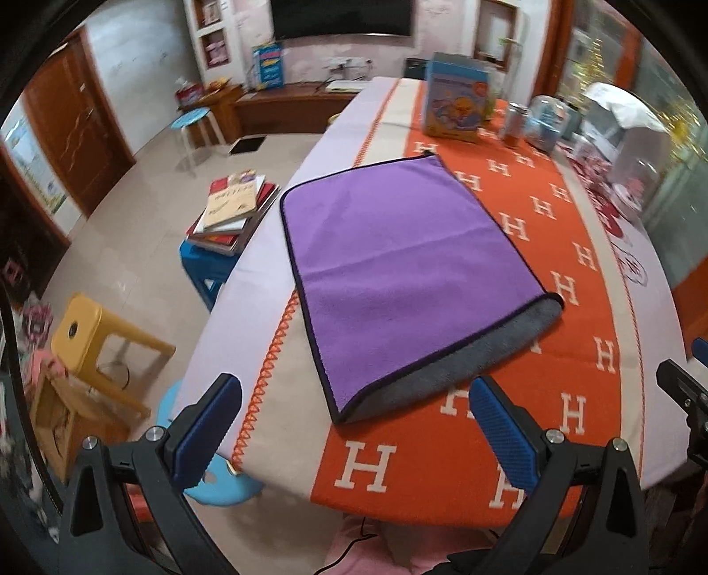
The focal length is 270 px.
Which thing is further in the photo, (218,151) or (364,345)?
(218,151)

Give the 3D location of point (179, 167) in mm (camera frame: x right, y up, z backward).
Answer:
(-1544, 1182, -1860)

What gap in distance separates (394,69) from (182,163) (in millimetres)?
1988

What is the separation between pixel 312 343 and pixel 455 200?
0.964ft

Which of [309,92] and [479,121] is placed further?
[309,92]

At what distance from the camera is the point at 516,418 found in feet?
0.24

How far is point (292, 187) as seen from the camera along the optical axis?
39.3 cm

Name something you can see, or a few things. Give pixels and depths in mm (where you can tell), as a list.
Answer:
- towel [398, 274]: 306 mm
- grey underside [465, 367]: 240 mm
- table [283, 425]: 231 mm
- yellow stool [89, 341]

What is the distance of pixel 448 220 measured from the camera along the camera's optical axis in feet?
1.15

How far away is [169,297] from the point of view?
1.21m

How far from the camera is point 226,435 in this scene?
223 millimetres

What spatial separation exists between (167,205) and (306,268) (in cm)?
196.1

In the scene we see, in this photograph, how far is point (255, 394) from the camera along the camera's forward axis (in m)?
0.25

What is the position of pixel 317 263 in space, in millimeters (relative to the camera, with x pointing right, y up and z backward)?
(-41, 42, -315)

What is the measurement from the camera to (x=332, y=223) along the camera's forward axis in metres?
0.35

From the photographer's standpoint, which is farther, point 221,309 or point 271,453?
point 221,309

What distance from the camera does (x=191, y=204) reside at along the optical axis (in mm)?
1571

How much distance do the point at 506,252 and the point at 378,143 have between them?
324 mm
